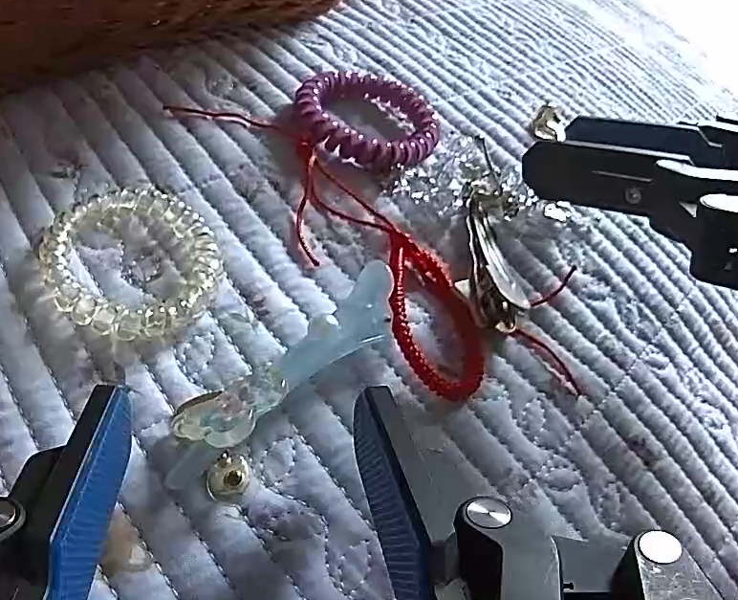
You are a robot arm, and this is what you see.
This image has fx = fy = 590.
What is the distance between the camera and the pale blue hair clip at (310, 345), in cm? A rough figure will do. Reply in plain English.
The estimated depth of the pale blue hair clip at (310, 345) from the camera is 15 cm.
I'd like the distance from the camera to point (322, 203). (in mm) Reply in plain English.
Point (322, 203) is at a depth of 186 mm.
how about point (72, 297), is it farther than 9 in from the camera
Nope
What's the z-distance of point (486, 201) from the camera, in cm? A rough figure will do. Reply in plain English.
Point (486, 201) lies at roughly 21 cm from the camera.
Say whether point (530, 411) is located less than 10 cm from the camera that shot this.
Nope
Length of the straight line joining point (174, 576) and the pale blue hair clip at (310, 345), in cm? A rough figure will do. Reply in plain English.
The straight-line distance between point (174, 576) and the pale blue hair clip at (310, 345) is 6 cm.
